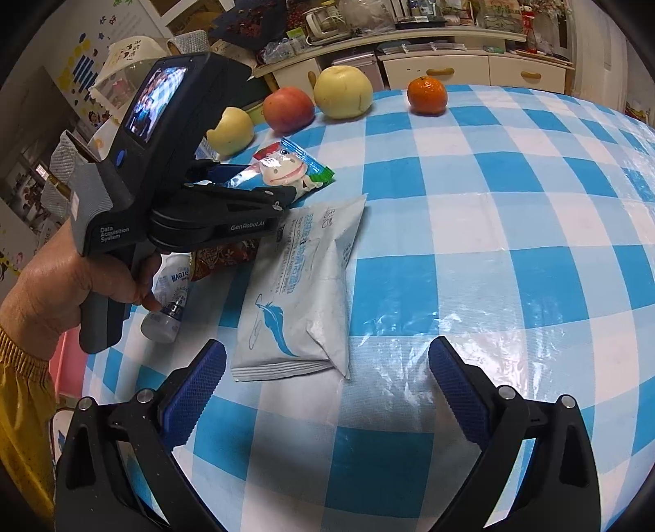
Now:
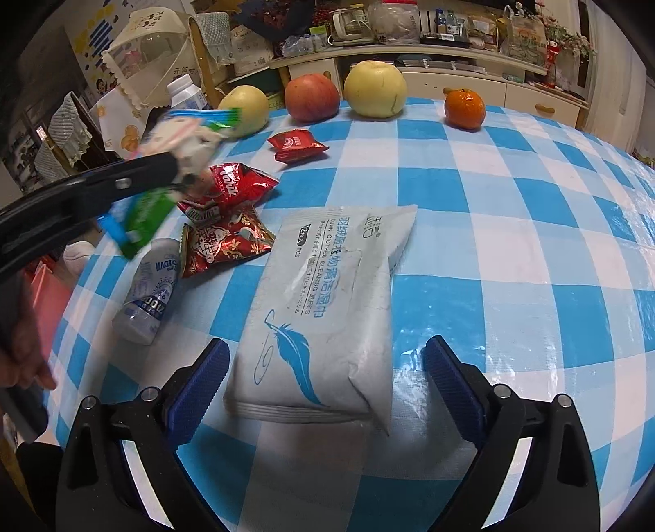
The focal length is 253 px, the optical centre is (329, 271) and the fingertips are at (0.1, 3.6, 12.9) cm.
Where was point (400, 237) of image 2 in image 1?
[348, 222]
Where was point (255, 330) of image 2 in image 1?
[249, 311]
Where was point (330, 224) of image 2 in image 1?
[299, 221]
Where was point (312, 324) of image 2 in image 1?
[286, 298]
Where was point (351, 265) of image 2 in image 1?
[312, 251]
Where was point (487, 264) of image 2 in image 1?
[442, 239]
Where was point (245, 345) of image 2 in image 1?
[242, 324]
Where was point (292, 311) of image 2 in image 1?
[274, 292]
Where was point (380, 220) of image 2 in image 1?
[334, 211]
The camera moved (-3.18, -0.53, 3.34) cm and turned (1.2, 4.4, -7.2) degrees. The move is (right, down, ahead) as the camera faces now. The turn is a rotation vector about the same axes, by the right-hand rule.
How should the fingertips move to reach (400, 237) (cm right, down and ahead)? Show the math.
Same point in image 1: (348, 222)
Lens distortion: small
Without the rotation = (348, 222) rotated by (-1.2, -4.4, 7.2) degrees = (334, 229)
Shift in x = 334 − 400 = -66 px
Pixels from centre = 334 − 329 = 5 px
Depth = (focal length × move right − pixels from centre × move ahead) ÷ shift = (253 × (-3.18) − 5 × 3.34) ÷ (-66) = (-804.54 − 16.7) ÷ (-66) = -821.24 ÷ (-66) = 12.4 cm
Right of the camera = (x − centre x) × depth ÷ focal length = (400 − 329) × 12.4 ÷ 253 = 3.5 cm
Down from the camera = (y − centre y) × depth ÷ focal length = (237 − 271) × 12.4 ÷ 253 = -1.7 cm
Offset = (right, down, depth) − fingertips = (3.5, -1.7, 12.4) − (0.1, 3.6, 12.9) = (3.4, -5.3, -0.5) cm
Between the fingers? no
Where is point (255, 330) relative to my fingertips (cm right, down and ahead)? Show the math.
Same point in image 1: (249, 311)
Lens distortion: small
Without the rotation = (249, 311) rotated by (-1.2, -4.4, 7.2) degrees = (222, 306)
Shift in x = 222 − 255 = -33 px
Pixels from centre = 222 − 329 = -107 px
Depth = (focal length × move right − pixels from centre × move ahead) ÷ shift = (253 × (-3.18) − (-107) × 3.34) ÷ (-33) = (-804.54 − (-357.38)) ÷ (-33) = -447.16 ÷ (-33) = 13.6 cm
Right of the camera ≈ -4.2 cm
Down from the camera ≈ 3.4 cm
Offset = (right, down, depth) − fingertips = (-4.2, 3.4, 13.6) − (0.1, 3.6, 12.9) = (-4.3, -0.2, 0.7) cm
Between the fingers? maybe
